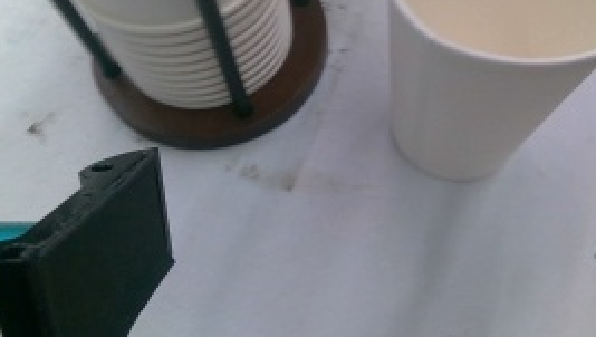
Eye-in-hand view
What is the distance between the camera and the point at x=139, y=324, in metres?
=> 0.183m.
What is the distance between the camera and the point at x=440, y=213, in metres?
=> 0.189m.
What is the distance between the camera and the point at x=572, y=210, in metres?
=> 0.183m.
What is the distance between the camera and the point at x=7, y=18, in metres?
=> 0.258m.
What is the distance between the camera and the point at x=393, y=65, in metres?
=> 0.154m.
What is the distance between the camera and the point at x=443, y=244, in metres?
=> 0.183m.
